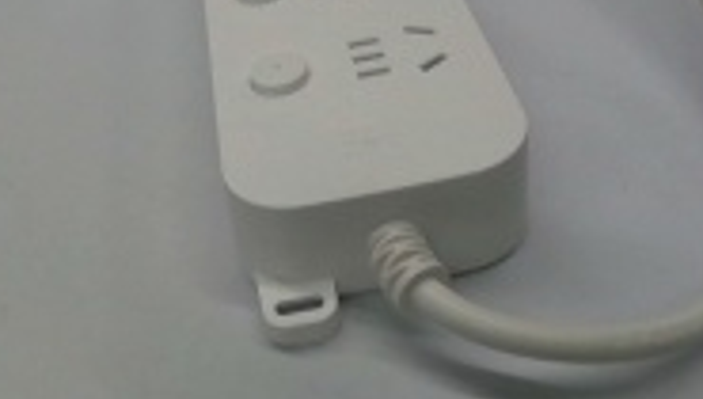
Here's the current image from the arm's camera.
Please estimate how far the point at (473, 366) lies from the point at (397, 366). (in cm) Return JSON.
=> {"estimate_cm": 1.5}
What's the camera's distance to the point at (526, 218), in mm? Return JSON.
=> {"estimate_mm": 189}
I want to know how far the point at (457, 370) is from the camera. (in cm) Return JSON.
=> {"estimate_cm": 17.3}
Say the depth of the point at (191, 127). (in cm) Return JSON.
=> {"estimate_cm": 23.6}
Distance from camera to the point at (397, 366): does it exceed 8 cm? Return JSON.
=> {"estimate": true}
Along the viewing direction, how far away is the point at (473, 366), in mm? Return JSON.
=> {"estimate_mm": 173}
